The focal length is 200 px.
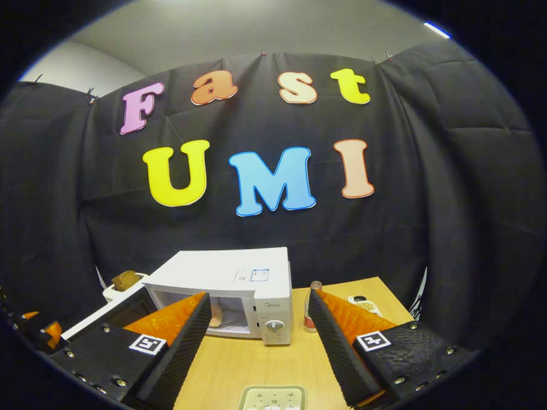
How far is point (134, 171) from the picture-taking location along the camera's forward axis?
2.478ft

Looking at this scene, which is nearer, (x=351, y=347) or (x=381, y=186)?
(x=351, y=347)

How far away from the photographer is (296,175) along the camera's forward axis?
0.848 metres

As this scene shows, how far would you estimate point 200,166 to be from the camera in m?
0.815

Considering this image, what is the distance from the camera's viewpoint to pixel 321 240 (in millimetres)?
869

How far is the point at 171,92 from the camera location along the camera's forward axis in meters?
0.748

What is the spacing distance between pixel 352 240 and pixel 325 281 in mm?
271

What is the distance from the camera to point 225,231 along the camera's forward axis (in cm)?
85.1

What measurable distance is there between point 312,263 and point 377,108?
99.3cm

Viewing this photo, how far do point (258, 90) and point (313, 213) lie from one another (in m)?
0.727

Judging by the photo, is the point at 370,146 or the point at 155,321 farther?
the point at 370,146

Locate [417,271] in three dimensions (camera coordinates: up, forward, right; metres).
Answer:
(-0.428, 0.859, 0.870)

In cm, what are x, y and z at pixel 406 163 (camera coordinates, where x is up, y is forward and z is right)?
(25.9, 83.9, 71.1)

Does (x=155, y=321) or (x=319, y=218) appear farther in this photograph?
(x=319, y=218)

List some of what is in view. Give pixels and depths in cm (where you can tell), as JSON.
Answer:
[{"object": "bread roll", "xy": [216, 317]}, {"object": "bottle", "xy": [309, 321]}, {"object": "microwave oven", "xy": [238, 288], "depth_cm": 42.1}, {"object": "pale tray", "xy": [273, 402]}]

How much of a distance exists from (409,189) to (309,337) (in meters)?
0.900

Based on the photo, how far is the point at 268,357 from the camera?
382mm

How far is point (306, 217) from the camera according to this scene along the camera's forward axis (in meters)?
0.862
